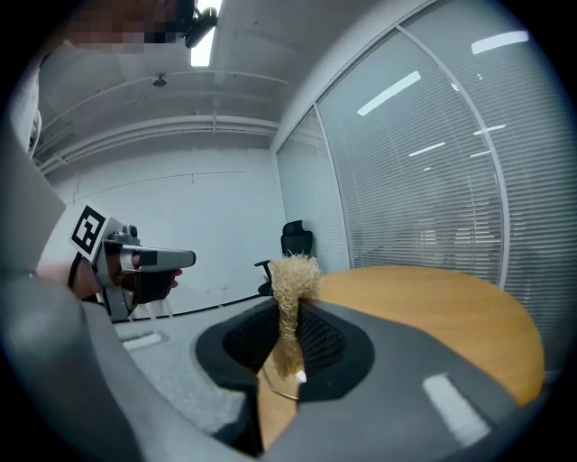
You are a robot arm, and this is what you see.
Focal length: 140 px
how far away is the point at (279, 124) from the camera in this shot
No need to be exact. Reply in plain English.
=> In this image, the depth of the point at (279, 124) is roughly 1.9 m.
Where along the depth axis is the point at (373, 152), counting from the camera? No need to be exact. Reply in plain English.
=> The point at (373, 152) sits 0.8 m from the camera.
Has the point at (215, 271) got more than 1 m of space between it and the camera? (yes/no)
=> yes
